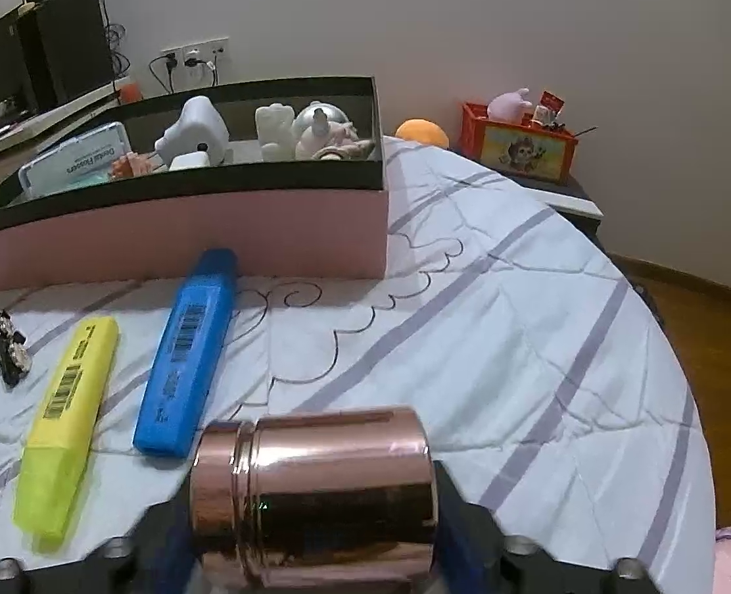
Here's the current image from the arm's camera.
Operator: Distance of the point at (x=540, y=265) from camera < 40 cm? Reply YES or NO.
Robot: YES
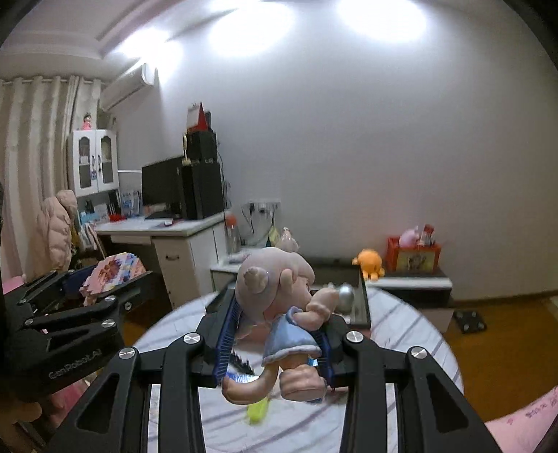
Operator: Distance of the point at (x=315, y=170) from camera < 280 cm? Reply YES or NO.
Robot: YES
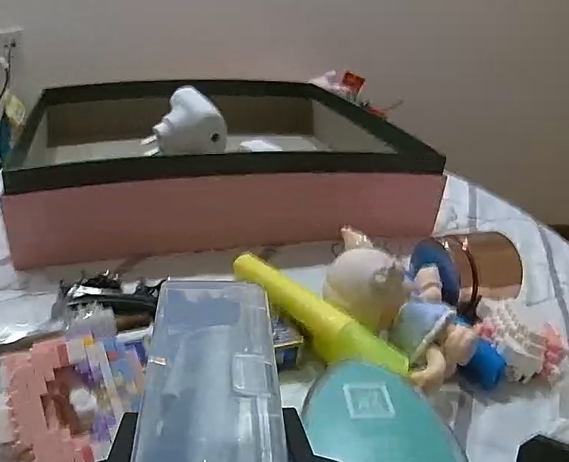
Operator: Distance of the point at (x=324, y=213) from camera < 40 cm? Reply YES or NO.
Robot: YES
